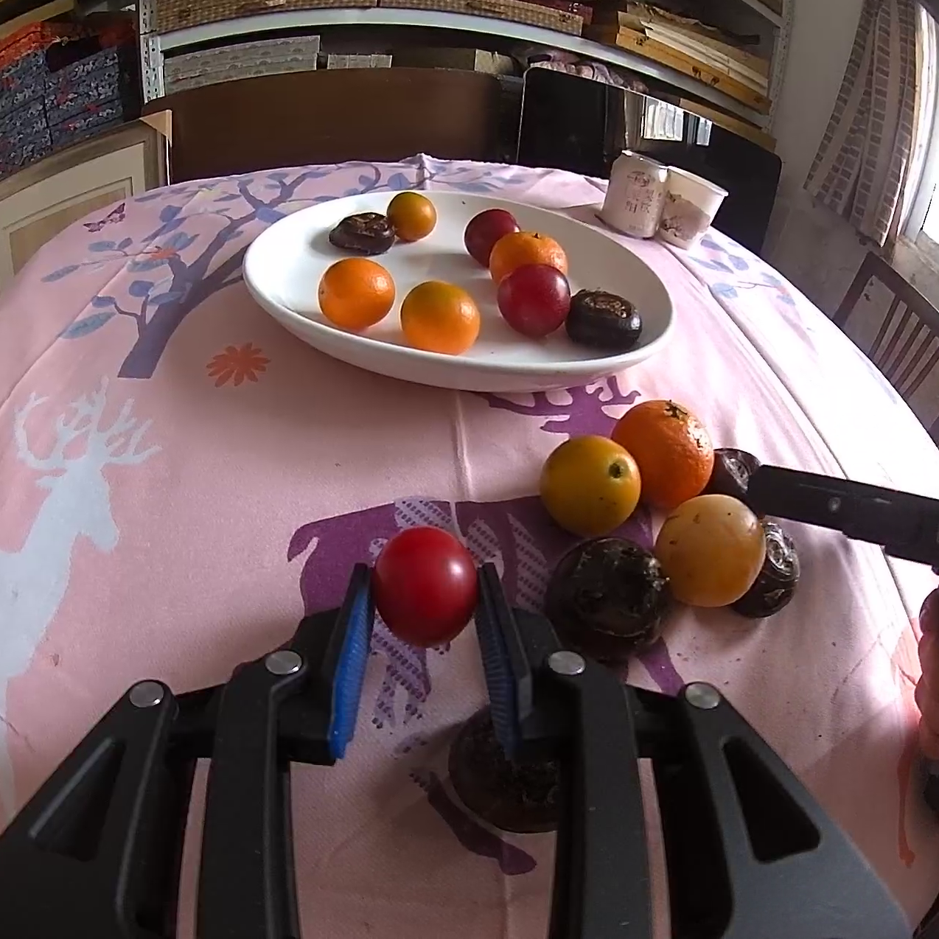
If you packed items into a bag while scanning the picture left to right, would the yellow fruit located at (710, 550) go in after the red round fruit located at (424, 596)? Yes
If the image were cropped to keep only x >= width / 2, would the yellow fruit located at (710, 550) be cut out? No
